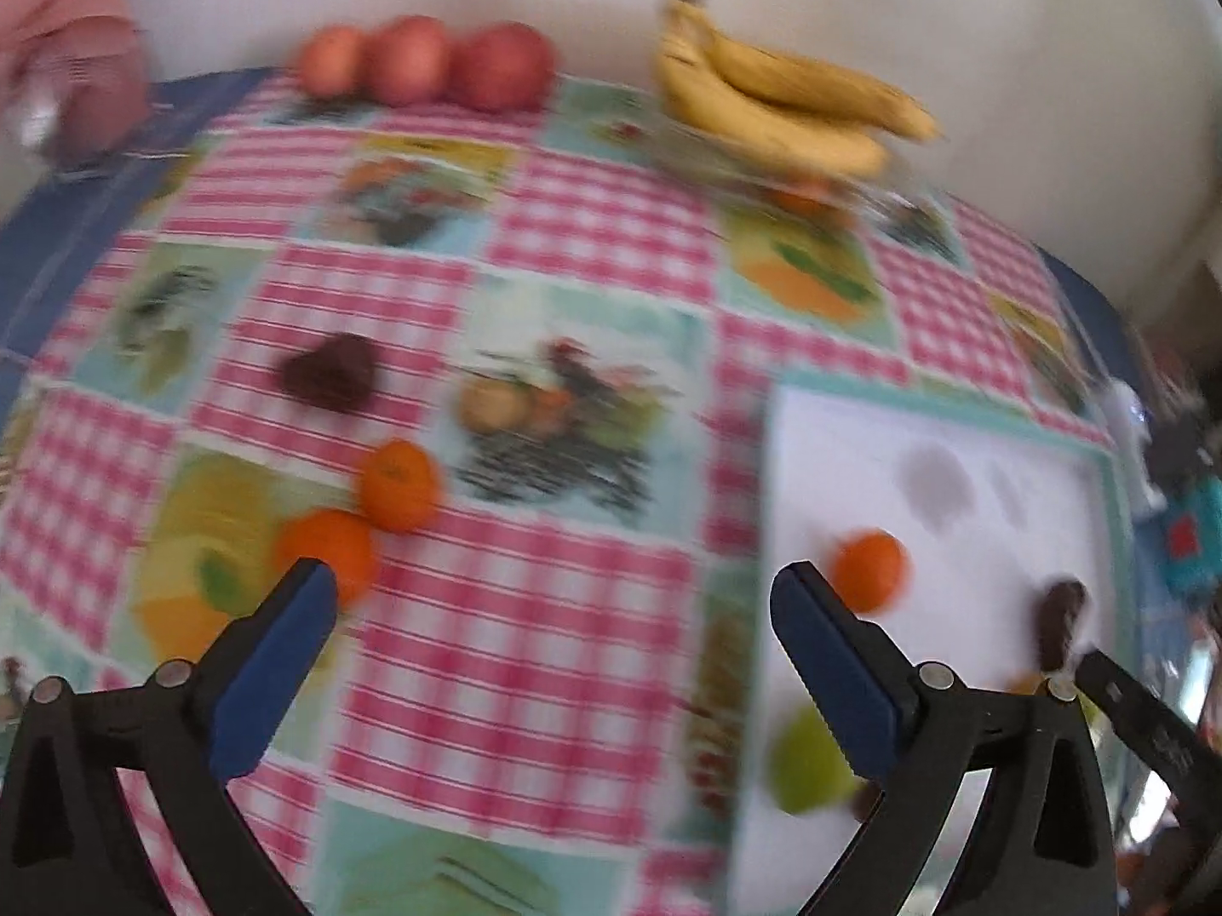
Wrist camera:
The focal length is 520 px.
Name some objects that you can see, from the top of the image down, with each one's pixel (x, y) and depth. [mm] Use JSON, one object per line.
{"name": "red apple", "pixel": [408, 61], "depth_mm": 319}
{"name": "red apple", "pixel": [507, 66], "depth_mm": 313}
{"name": "yellow banana", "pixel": [821, 87], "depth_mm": 258}
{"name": "clear glass bowl", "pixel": [705, 163], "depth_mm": 282}
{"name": "orange fruit", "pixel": [810, 197], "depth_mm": 273}
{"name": "dark brown fruit", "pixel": [340, 374], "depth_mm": 204}
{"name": "orange fruit", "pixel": [399, 488], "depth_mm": 184}
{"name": "orange fruit", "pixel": [342, 540], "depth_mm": 171}
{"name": "orange fruit", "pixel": [869, 569], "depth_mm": 170}
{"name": "green pear", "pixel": [806, 770], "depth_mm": 135}
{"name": "dark brown fruit", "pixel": [869, 794], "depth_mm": 146}

